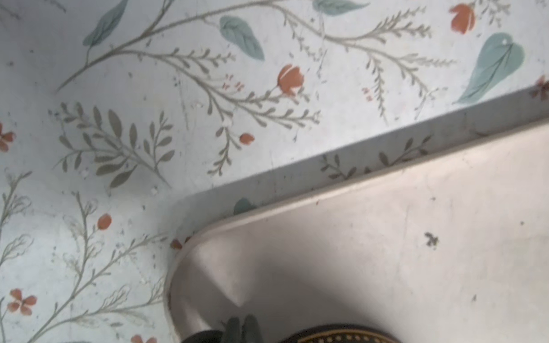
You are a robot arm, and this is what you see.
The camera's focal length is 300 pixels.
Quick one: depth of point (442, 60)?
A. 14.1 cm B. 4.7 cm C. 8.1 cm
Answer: A. 14.1 cm
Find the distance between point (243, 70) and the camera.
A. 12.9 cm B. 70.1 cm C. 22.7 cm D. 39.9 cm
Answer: A. 12.9 cm
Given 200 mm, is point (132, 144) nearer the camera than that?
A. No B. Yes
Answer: B. Yes
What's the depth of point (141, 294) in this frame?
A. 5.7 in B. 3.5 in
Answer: A. 5.7 in
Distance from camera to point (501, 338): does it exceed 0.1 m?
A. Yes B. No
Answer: A. Yes
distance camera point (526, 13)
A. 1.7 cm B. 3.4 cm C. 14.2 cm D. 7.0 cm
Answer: C. 14.2 cm
